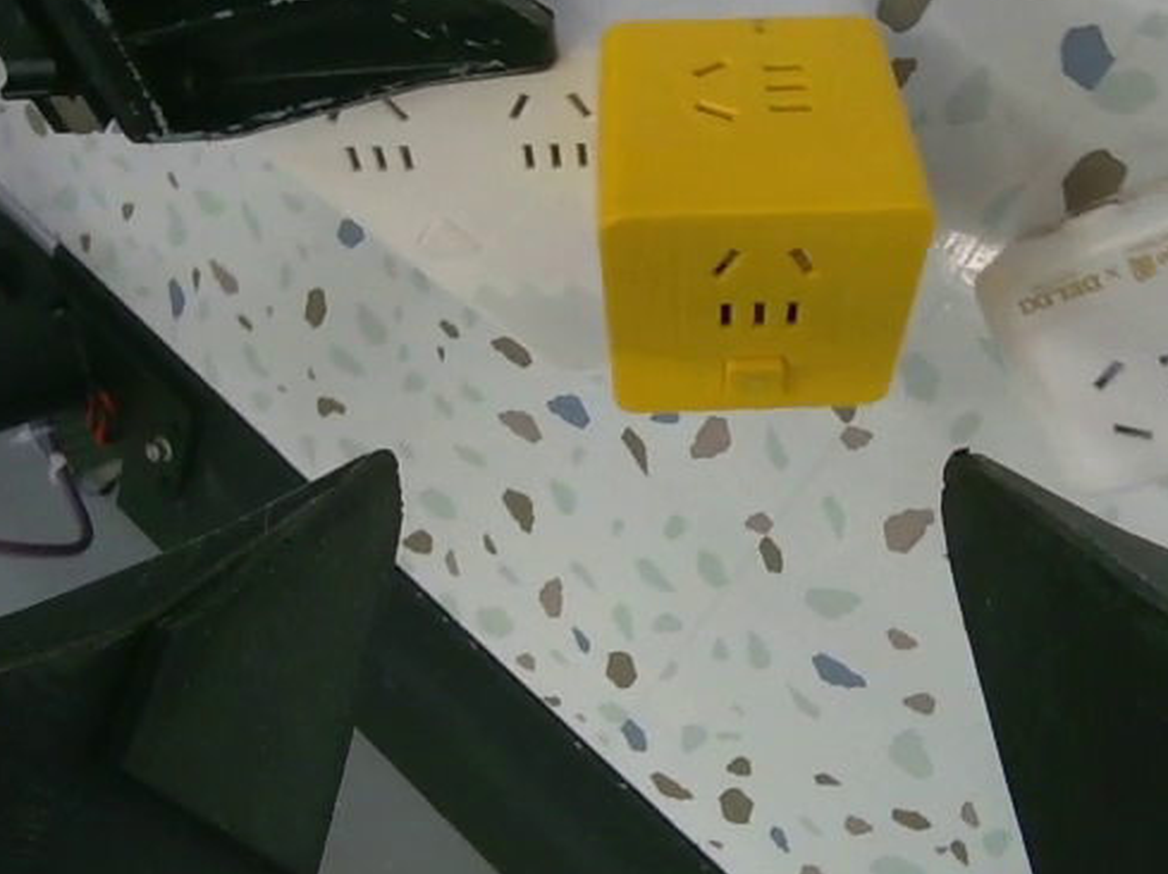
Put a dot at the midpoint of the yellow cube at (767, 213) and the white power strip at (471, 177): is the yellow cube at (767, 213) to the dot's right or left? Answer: right
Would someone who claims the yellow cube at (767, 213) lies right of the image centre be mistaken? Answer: no
